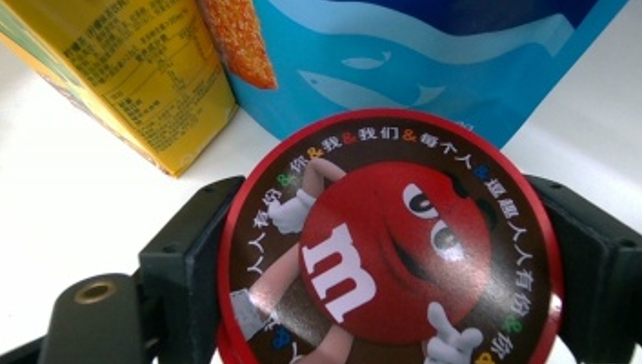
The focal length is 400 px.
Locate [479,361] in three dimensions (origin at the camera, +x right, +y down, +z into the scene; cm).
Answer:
(2.7, 3.1, 6.7)

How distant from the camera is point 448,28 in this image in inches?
3.29

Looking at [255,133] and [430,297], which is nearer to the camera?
[430,297]

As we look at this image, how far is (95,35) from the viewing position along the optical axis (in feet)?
0.317

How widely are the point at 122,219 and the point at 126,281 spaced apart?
10.4 centimetres

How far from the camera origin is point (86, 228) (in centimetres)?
15.9

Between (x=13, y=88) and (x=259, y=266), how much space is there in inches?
6.72

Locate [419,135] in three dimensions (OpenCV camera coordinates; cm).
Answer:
(2.1, -1.0, 8.3)

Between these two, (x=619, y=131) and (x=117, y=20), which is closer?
(x=117, y=20)

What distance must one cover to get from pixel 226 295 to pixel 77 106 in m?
0.142

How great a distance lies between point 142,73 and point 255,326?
81 millimetres

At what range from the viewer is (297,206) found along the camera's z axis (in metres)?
0.080

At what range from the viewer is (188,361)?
69mm

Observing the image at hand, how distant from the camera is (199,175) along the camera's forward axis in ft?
0.544

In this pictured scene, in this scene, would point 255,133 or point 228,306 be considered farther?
point 255,133

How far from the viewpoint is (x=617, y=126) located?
13.8cm

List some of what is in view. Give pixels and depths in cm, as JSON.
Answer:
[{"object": "cartoon lid", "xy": [388, 255], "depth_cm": 7.5}, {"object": "fish", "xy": [433, 37], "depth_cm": 8.7}, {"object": "yellow drink carton", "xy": [104, 55], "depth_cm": 10.2}]

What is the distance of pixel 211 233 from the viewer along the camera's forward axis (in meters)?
0.075
